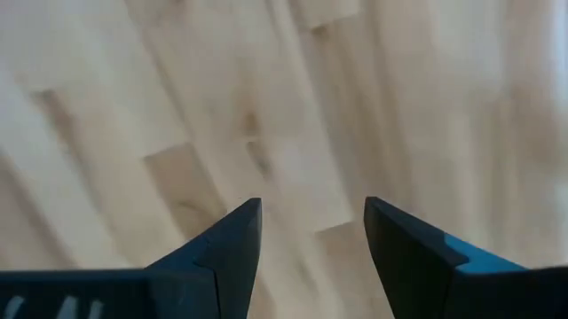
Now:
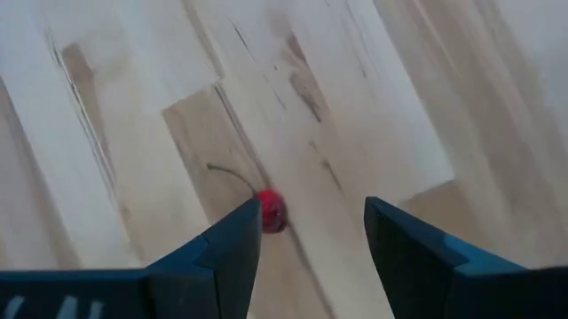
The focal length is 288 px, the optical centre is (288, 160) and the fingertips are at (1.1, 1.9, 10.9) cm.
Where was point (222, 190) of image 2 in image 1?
[193, 220]
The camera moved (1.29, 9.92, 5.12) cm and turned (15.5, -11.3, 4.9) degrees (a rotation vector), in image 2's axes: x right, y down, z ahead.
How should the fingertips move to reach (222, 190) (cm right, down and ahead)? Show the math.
In image 1: (193, 220)
Lens distortion: small
With the camera's turn undone = (193, 220) rotated by (-15.5, 11.3, -4.9) degrees = (256, 310)
Parallax in y = 310 - 190 = 120 px
Pixels from centre = 310 - 160 = 150 px
Depth = (focal length * move down - pixels from centre * move ahead) / parallax = (288 * 9.92 - 150 * 5.12) / 120 = (2856.96 - 768) / 120 = 2088.96 / 120 = 17.4 cm
Right of the camera = (x - centre x) * depth / focal length = (222 - 288) * 17.4 / 288 = -4.0 cm
Down from the camera = (y - centre y) * depth / focal length = (190 - 160) * 17.4 / 288 = 1.8 cm
Offset = (right, down, depth) - fingertips = (-4.0, 1.8, 17.4) - (1.1, 1.9, 10.9) = (-5.1, -0.1, 6.5) cm
Would closing now pinch that exact spot? no
